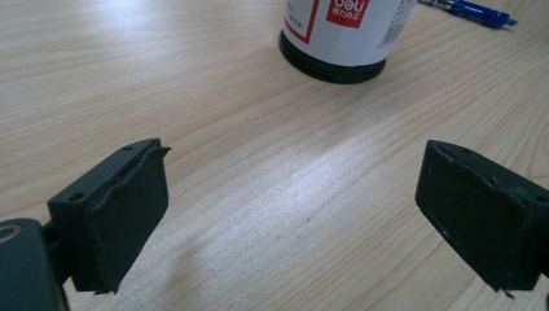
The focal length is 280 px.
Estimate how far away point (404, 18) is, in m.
0.17
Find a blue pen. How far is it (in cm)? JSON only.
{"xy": [491, 17], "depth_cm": 25.8}
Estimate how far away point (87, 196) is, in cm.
6.1
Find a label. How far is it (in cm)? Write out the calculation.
Position in the image: (339, 16)
Edge pixels: (328, 14), (364, 14)
Apparent span = 364 - 328 = 36 px
True span: about 2.0 cm
Distance = focal length * true span / apparent span = 280 * 2.0 / 36 = 15.6 cm
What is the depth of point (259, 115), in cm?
17.0
